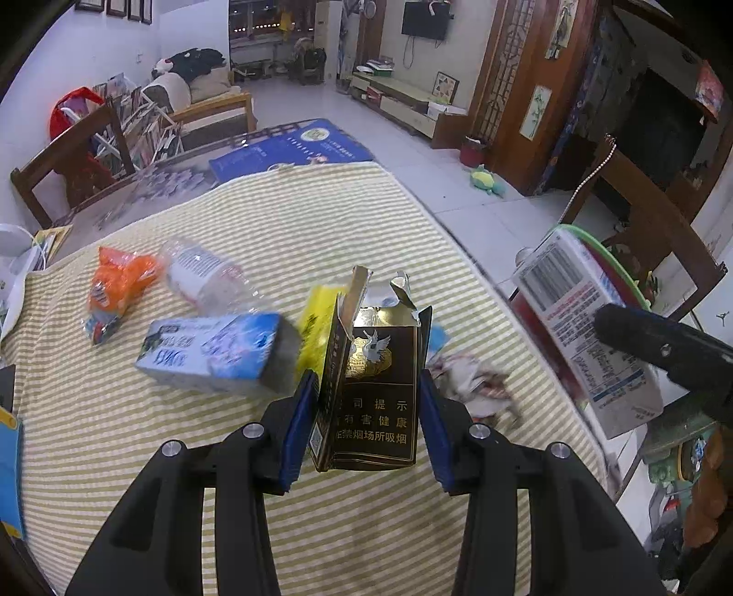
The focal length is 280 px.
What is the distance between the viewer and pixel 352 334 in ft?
0.365

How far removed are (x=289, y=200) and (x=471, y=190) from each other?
1855mm

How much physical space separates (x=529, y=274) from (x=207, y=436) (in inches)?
9.90

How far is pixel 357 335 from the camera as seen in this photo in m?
0.114

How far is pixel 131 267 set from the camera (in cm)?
23.1

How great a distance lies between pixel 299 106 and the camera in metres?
2.659

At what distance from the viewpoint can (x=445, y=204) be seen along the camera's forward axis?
1.680 meters

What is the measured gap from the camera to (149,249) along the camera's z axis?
291 mm

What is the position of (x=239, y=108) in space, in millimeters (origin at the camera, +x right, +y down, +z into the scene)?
(-829, -1305, 1358)

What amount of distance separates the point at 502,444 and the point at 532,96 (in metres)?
2.435

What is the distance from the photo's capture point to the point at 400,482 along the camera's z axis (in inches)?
7.38

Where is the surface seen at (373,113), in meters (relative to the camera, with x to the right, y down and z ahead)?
(0.079, -2.196, 2.621)

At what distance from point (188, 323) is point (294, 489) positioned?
15.0cm

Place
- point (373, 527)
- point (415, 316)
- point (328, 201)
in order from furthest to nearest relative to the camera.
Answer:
1. point (328, 201)
2. point (373, 527)
3. point (415, 316)

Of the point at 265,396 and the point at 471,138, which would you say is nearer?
the point at 265,396

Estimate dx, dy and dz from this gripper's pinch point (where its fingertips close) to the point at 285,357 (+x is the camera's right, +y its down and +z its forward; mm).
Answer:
(-51, -4, 41)

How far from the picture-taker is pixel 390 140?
7.157ft

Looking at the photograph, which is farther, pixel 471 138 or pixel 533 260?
pixel 471 138

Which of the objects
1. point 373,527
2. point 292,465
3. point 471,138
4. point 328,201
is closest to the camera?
point 292,465

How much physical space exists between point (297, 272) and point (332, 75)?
15.612 feet

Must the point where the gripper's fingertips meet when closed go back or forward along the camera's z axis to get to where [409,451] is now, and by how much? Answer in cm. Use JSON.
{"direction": "back", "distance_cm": 3.1}

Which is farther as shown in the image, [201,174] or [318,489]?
[201,174]

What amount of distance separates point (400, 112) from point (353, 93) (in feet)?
3.619

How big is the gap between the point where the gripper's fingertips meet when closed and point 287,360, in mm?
67

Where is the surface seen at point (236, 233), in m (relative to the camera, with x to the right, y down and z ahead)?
(-0.161, -0.093, 0.315)

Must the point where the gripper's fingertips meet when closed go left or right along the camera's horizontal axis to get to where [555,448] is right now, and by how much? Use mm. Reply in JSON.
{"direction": "right", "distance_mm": 57}

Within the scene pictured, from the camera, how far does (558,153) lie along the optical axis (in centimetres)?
160.3
